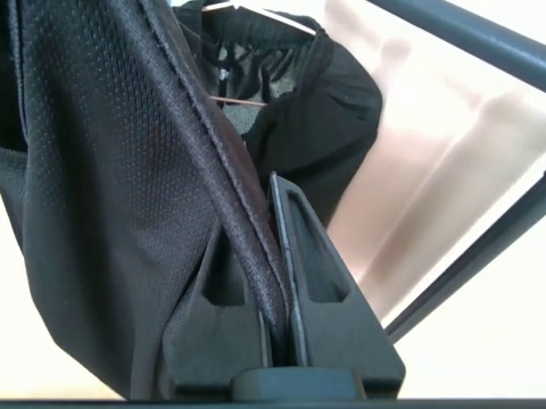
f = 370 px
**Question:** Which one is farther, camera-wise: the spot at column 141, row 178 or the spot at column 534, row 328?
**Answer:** the spot at column 534, row 328

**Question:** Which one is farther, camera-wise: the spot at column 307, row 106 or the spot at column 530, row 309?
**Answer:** the spot at column 530, row 309

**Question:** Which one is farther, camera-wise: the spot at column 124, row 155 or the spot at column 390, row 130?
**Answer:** the spot at column 390, row 130

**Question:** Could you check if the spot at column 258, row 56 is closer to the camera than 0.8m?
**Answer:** yep

